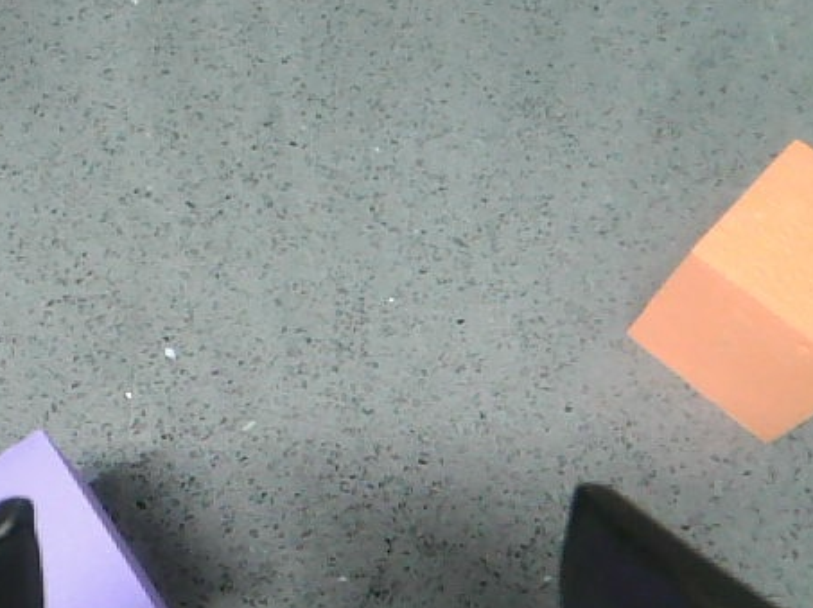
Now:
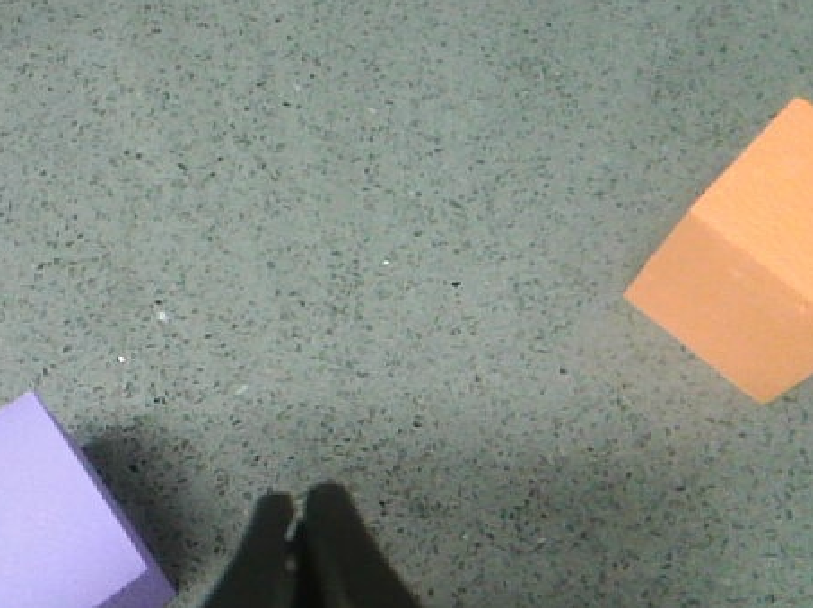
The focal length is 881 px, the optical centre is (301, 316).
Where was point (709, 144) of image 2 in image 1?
[711, 183]
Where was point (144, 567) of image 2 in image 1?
[151, 606]
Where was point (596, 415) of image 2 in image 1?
[601, 453]
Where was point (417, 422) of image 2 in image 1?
[422, 459]
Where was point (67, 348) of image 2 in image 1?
[75, 385]
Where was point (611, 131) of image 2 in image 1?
[613, 171]
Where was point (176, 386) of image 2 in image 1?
[184, 422]
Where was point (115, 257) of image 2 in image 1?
[124, 294]
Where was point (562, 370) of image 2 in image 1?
[567, 408]
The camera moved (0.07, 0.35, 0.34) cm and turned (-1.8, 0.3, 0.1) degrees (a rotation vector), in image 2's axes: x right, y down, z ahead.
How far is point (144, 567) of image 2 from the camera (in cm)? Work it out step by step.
Match in image 1: (151, 606)
Lens distortion: small
Corrected for the turn = (151, 606) rotated by (1.8, -0.3, -0.1) degrees = (148, 576)
Parallax in y = 576 - 567 = 9 px, too small to triangulate
Depth by eye ≈ 22.4 cm
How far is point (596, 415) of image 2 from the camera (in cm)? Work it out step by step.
Match in image 1: (601, 453)
Lens distortion: small
Corrected for the turn = (601, 453) rotated by (1.8, -0.3, -0.1) degrees = (595, 424)
Parallax in y = 424 - 415 = 9 px, too small to triangulate
Depth by eye ≈ 30.4 cm
